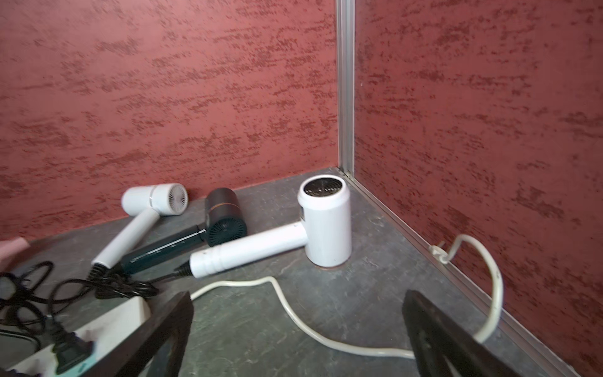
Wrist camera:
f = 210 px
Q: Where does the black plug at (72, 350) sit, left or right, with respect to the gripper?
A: Left.
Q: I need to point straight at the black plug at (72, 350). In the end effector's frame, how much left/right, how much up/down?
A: 22.7 centimetres to the left, 14.5 centimetres down.
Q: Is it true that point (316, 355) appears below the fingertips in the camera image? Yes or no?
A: Yes.
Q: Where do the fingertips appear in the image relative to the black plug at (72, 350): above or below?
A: Above.
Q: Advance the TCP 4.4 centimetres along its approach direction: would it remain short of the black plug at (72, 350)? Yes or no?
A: Yes.
